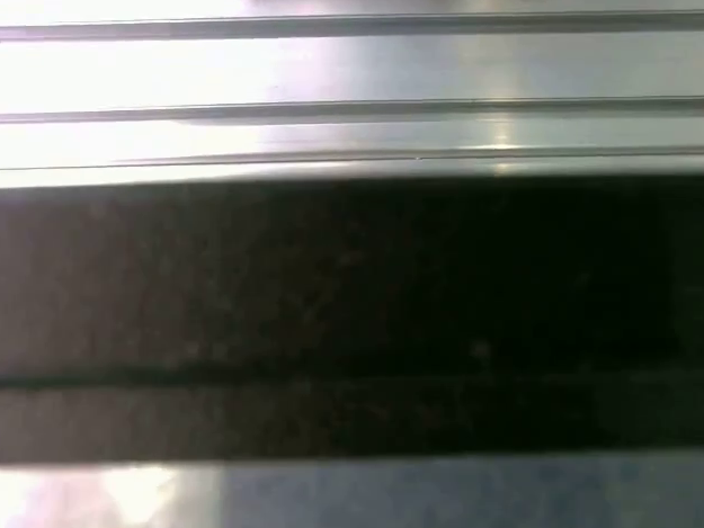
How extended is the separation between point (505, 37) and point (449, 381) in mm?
153

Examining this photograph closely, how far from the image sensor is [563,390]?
0.173m

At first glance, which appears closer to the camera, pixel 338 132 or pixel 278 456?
pixel 278 456

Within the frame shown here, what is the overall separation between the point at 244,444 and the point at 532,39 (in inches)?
8.12

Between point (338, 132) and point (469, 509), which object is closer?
point (469, 509)

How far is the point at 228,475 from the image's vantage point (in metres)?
0.150

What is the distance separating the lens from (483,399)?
17.3 cm

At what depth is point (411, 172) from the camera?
204 millimetres

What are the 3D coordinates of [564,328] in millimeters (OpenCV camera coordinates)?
(82, 25, 172)

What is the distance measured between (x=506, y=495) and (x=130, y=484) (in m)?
0.130

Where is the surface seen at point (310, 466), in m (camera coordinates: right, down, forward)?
(-0.014, 0.068, 0.149)

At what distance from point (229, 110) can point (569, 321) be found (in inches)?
6.61

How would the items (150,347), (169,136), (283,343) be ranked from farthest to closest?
1. (169,136)
2. (283,343)
3. (150,347)

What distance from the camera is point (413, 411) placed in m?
0.163

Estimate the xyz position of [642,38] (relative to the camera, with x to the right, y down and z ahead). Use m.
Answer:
(0.132, -0.102, 0.203)

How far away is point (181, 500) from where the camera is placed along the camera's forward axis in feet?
0.501

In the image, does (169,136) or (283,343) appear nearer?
(283,343)

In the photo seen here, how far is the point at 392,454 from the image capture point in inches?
5.70

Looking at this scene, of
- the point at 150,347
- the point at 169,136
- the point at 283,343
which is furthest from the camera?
the point at 169,136

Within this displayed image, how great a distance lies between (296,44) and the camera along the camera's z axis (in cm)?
19.9

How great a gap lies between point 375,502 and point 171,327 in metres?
0.090

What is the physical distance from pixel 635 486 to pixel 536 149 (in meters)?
0.139

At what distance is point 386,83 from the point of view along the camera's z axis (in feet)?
0.658
